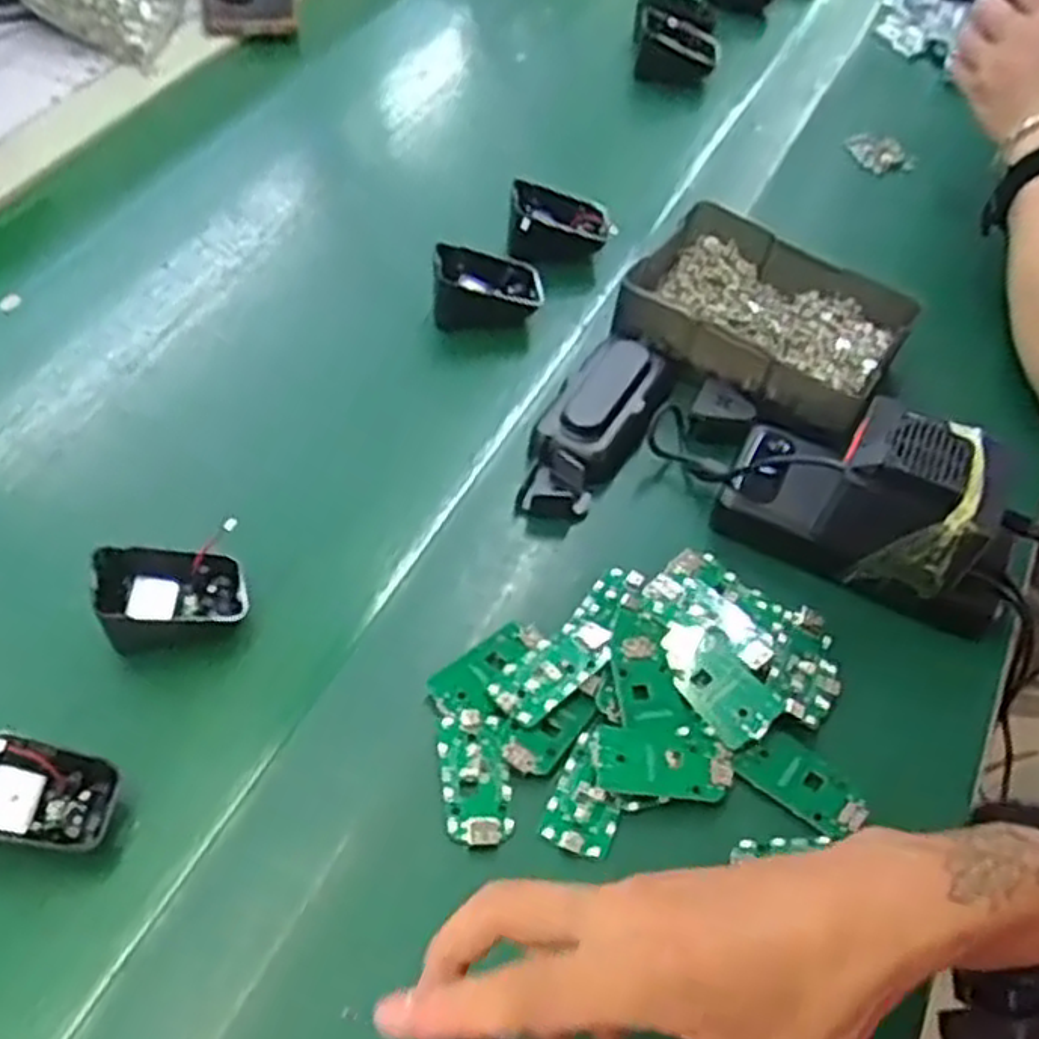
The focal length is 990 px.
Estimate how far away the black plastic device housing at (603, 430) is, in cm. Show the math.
Edges: (648, 345), (526, 517)
True size: about 12.0 cm
Size in pixels = sqrt((648 - 526)^2 + (517 - 345)^2) = 211 px
Distance from the camera = focal length * true size / size in pixels = 990 * 12.0 / 211 = 56.3 cm
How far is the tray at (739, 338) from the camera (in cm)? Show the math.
Edges: (631, 267), (881, 386)
True size: about 17.1 cm
Size in pixels = sqrt((881 - 631)^2 + (386 - 267)^2) = 277 px
Distance from the camera = focal length * true size / size in pixels = 990 * 17.1 / 277 = 61.1 cm
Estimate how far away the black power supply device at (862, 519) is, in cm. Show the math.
Edges: (742, 444), (1010, 560)
True size: about 15.0 cm
Size in pixels = sqrt((1010 - 742)^2 + (560 - 444)^2) = 292 px
Distance from the camera = focal length * true size / size in pixels = 990 * 15.0 / 292 = 50.9 cm
